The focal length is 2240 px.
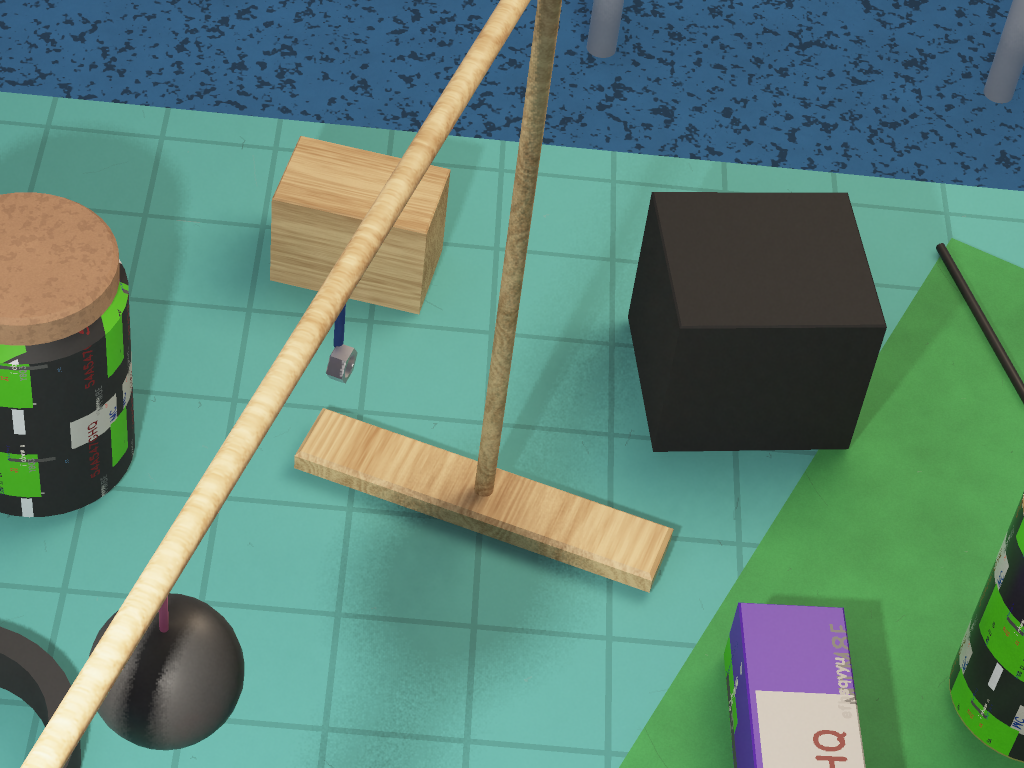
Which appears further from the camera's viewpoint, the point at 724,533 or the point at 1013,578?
the point at 724,533

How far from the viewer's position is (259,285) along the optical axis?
1.028 m

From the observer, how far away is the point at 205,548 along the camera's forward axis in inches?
36.33

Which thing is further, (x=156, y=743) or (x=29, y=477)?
(x=29, y=477)

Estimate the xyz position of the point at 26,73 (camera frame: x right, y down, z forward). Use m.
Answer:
(-0.437, -0.279, 2.018)

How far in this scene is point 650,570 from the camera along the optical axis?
922 millimetres

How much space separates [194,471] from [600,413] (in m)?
0.181

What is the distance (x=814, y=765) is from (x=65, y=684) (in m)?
0.282

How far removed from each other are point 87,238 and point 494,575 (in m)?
0.216

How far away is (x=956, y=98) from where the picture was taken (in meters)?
2.120

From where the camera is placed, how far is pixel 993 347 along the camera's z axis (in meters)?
1.040

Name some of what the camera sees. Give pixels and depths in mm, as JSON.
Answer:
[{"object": "nut", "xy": [341, 363], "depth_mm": 628}, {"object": "block", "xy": [334, 210], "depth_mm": 990}]

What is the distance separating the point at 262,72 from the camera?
2.050 meters

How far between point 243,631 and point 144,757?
69mm

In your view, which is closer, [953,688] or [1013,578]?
[1013,578]

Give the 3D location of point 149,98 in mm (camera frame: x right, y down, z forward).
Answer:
(-325, -256, 2011)

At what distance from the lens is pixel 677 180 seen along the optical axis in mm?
1104

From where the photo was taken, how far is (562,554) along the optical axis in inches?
36.61
